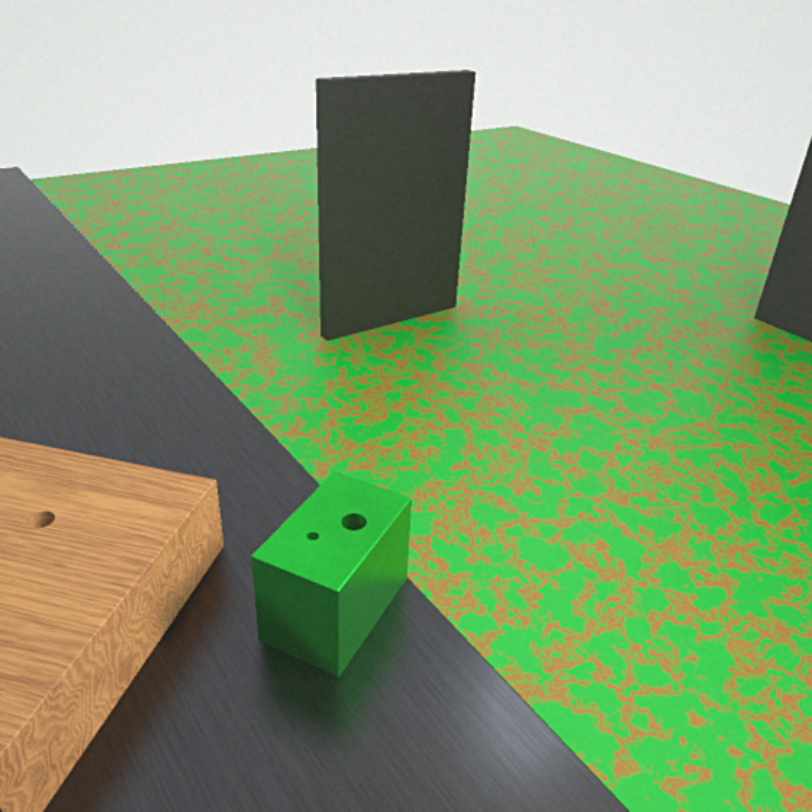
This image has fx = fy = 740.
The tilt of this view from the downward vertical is 58°.
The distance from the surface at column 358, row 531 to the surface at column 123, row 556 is 107 millimetres.
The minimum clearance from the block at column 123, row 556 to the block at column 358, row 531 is 45 millimetres.
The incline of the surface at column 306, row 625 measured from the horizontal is 90°.
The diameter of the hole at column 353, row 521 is 12 millimetres.
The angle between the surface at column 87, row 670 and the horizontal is 90°.
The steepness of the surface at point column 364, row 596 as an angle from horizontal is 90°.
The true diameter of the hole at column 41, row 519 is 13 millimetres.
